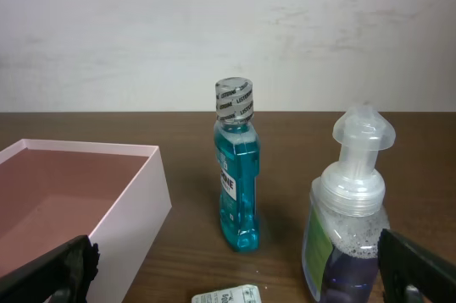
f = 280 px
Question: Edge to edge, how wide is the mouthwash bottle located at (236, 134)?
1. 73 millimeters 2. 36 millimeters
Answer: 2

